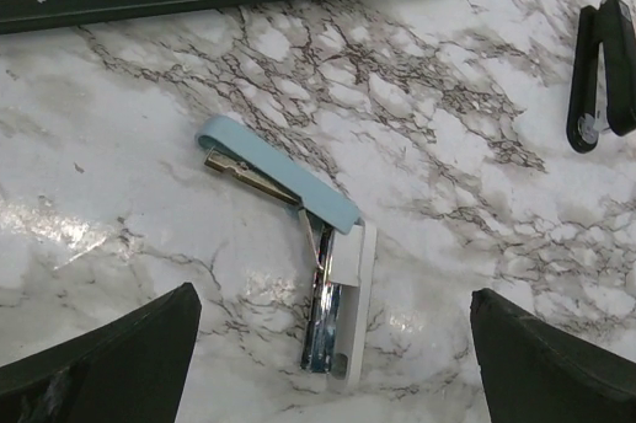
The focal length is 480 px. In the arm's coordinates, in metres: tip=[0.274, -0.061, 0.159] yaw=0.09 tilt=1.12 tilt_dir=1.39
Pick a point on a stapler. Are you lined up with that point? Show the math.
Stapler: pixel (605, 27)
Going straight down, the gripper lands at: (219, 307)
Error right in the picture ≈ 0.333 m
Error up in the picture ≈ 0.260 m
Picture right, in the arm's axes = (cos(yaw), sin(yaw)) = (cos(0.09), sin(0.09)) = (0.996, 0.090)
Picture up, in the arm's axes = (-sin(yaw), cos(yaw)) = (-0.090, 0.996)
Move = error right * picture right + error up * picture up = 0.333 * (0.996, 0.090) + 0.260 * (-0.090, 0.996) = (0.308, 0.289) m
Target = tip + move = (0.274, -0.061) + (0.308, 0.289) = (0.582, 0.228) m
Distance to move = sqrt(0.308^2 + 0.289^2) = 0.422 m
Lined up (within 0.02 m)? 0.422 >= 0.02, so no
